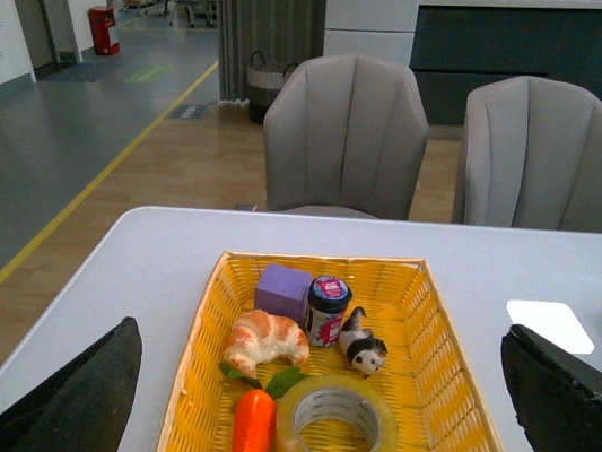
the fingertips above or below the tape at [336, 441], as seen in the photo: above
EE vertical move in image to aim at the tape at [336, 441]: down
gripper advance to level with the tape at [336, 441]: 21 centimeters
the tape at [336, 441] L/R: right
